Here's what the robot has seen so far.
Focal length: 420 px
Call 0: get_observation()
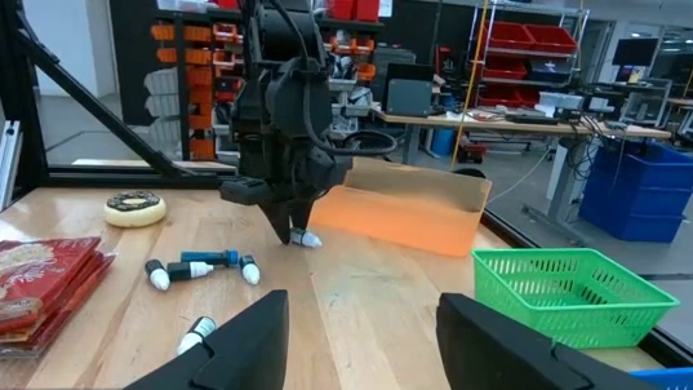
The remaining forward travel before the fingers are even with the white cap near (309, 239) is 42.3 centimetres.
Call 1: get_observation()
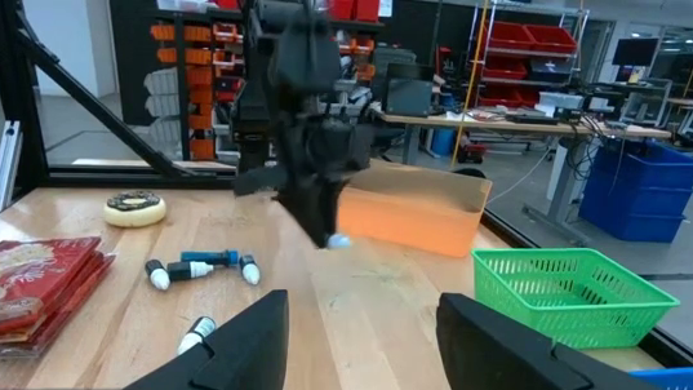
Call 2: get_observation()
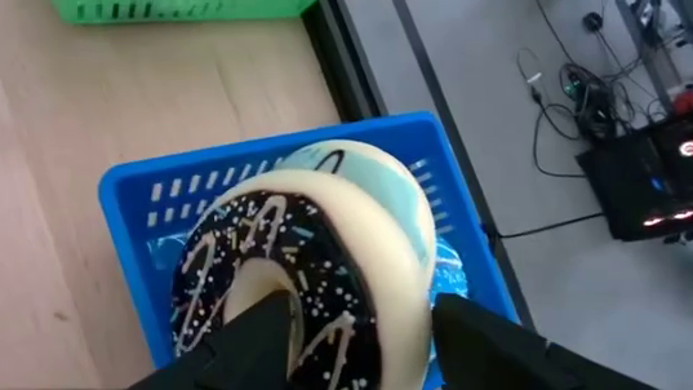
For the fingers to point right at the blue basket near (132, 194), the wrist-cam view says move up.
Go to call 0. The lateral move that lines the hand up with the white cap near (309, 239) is 2.7 centimetres to the left.
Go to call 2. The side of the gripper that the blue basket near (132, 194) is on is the left.
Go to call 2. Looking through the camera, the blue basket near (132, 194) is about 14.3 centimetres away.
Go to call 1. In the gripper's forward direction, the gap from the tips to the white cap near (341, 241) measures 36.1 centimetres.
